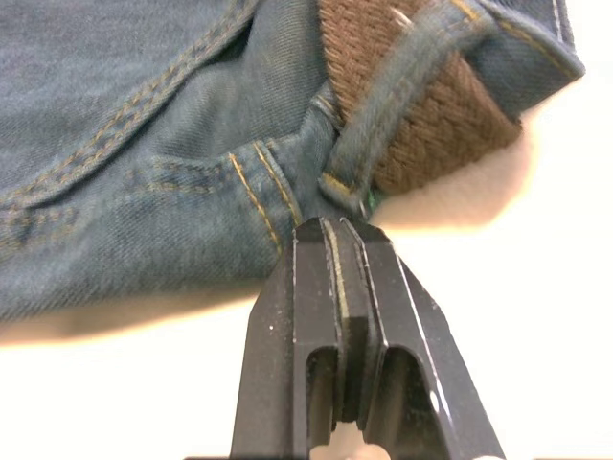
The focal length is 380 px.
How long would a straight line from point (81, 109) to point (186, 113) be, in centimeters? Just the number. 3.6
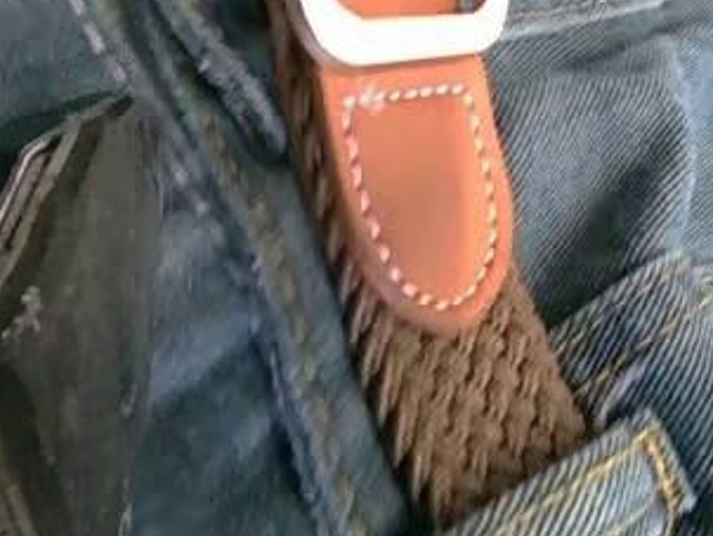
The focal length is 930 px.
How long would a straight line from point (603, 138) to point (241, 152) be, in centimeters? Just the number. 6.3
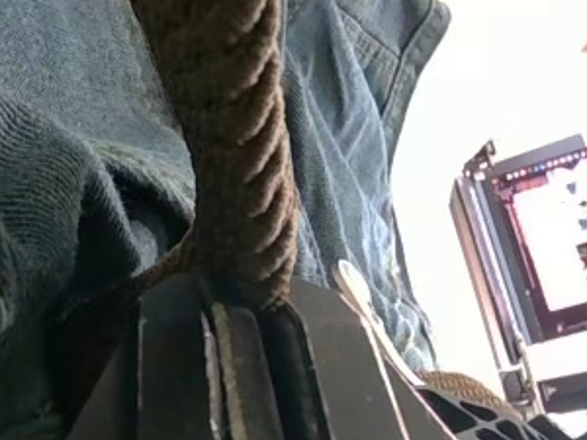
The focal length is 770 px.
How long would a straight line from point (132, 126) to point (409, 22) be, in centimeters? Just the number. 32.3
